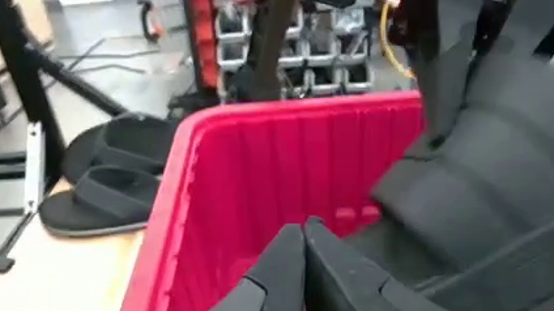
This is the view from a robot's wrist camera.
Q: From the camera, how far is point column 256, row 62? Measure in cm.
A: About 62.8 centimeters.
Q: Does point column 503, row 109 appear closer to the camera than point column 32, row 307 in this picture?
A: Yes.
Q: What distance is point column 111, row 71 from the camera at? Measure in cm.
A: About 391.2 centimeters.
